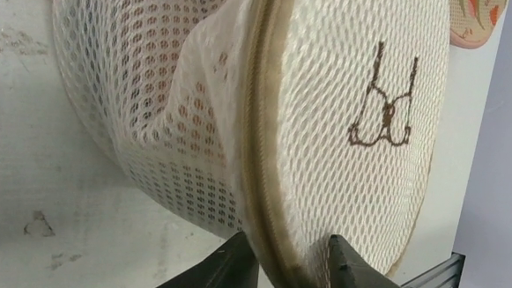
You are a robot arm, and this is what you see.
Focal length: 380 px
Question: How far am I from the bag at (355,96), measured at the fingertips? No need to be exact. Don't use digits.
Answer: Sixty millimetres

